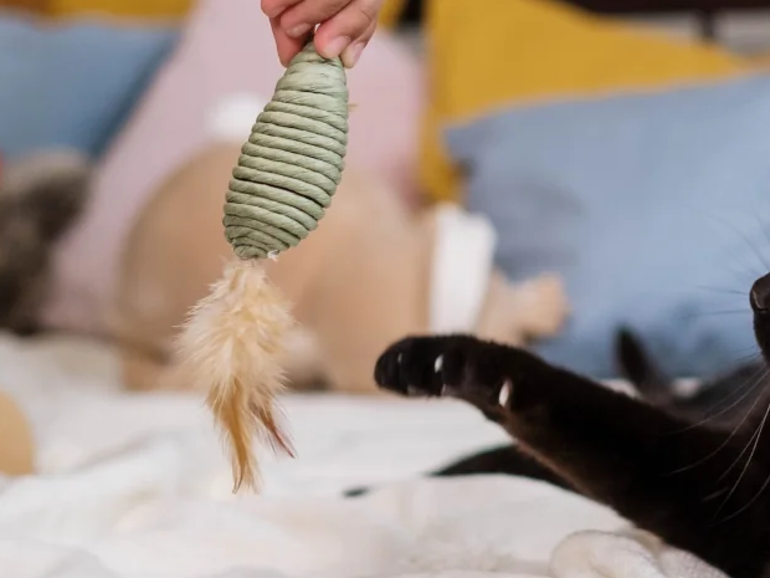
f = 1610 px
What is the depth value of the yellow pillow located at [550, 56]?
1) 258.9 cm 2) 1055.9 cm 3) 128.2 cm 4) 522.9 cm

3

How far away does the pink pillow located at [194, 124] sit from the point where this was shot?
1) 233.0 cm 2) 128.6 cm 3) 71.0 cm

2

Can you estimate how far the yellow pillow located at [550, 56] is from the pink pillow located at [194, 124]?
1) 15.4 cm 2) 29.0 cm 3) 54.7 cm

2

